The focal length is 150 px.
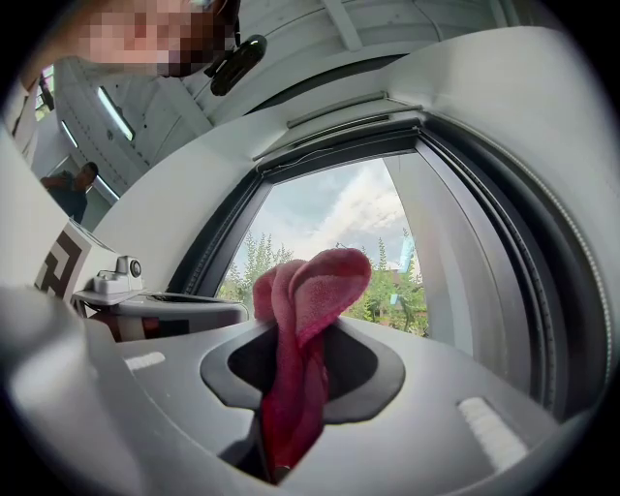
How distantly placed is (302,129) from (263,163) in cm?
36.0

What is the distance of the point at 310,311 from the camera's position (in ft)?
0.258

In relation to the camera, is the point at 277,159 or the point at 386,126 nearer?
the point at 386,126

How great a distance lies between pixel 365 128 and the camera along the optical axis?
1.348ft

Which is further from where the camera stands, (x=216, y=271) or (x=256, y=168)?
(x=256, y=168)

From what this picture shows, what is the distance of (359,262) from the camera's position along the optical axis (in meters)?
0.086

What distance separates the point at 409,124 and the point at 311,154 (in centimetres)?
36.6

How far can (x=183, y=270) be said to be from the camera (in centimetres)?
33.1

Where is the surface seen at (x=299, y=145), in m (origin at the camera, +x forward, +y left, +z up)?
(0.532, 0.040, 0.407)

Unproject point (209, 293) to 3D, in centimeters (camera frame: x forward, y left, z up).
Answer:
(36.7, 29.0, -14.0)

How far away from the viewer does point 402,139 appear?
388mm

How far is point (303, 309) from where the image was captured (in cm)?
8.2

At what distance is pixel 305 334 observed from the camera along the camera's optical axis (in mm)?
77

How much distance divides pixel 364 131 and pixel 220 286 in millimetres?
698

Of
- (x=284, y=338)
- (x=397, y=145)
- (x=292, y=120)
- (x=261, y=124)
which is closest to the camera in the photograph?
(x=284, y=338)

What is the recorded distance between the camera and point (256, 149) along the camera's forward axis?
2.117 ft

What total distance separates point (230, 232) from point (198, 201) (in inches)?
5.90

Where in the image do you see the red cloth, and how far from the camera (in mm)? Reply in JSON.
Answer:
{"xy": [304, 329], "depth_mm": 77}
